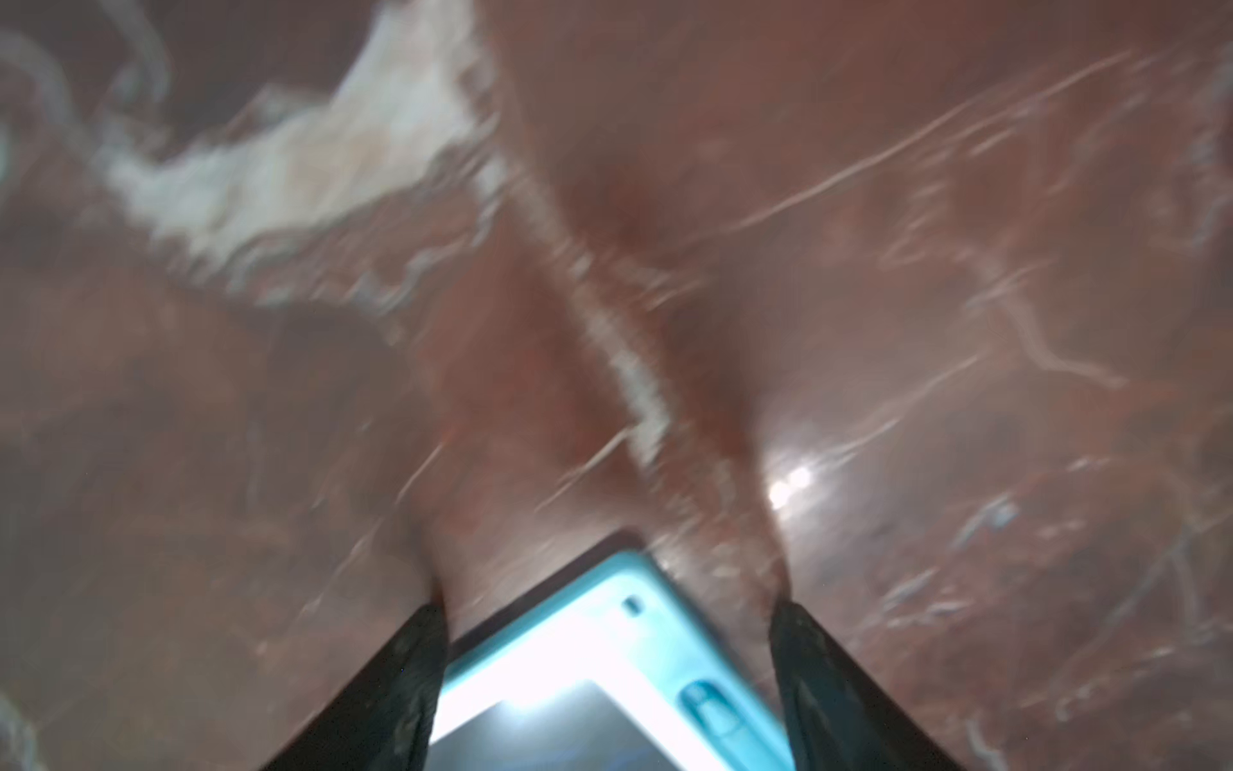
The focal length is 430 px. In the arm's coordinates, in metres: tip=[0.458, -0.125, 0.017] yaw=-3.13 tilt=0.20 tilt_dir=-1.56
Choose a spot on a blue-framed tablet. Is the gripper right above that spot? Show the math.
Blue-framed tablet: at (605, 683)
Spot straight below the gripper: (609, 626)
Error right in the picture ≈ -0.001 m
Error up in the picture ≈ -0.014 m
Picture right, in the arm's axes = (cos(yaw), sin(yaw)) = (cos(-3.13), sin(-3.13)) = (-1.000, -0.012)
Picture up, in the arm's axes = (-sin(yaw), cos(yaw)) = (0.012, -1.000)
Move = error right × picture right + error up × picture up = -0.001 × (-1.000, -0.012) + (-0.014) × (0.012, -1.000) = (0.001, 0.014) m
Target = tip + move = (0.458, -0.125) + (0.001, 0.014) = (0.459, -0.111) m
Distance to move = √(0.001² + 0.014²) = 0.014 m
Lined up (within 0.02 m)? 0.014 < 0.02, so yes
